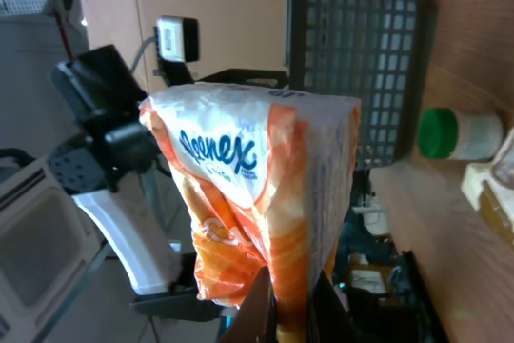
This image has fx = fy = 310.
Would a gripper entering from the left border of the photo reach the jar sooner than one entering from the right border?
no

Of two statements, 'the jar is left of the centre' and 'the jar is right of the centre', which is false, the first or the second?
the first

